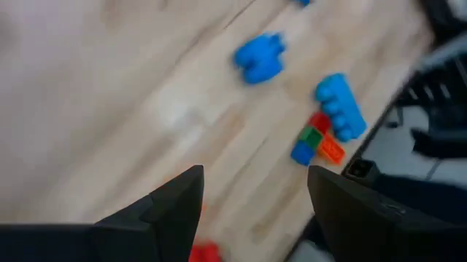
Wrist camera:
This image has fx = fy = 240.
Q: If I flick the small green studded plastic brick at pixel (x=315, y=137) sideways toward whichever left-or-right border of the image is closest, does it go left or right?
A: right
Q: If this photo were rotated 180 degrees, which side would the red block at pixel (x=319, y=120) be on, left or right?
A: left
